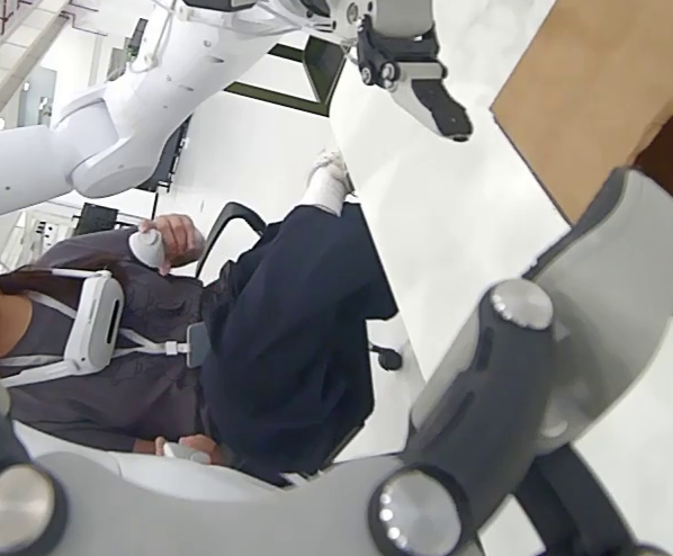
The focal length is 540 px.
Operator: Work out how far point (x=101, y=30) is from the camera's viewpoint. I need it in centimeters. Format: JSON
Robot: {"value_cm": 526.4}
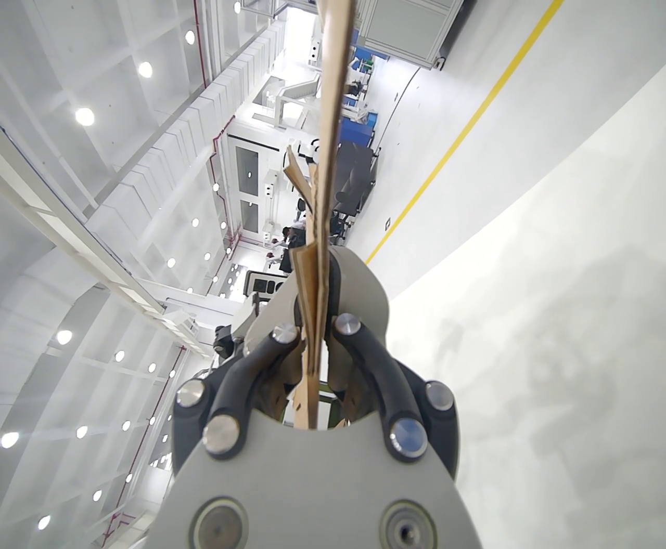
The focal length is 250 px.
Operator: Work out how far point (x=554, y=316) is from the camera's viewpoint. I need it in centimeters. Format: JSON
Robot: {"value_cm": 20.8}
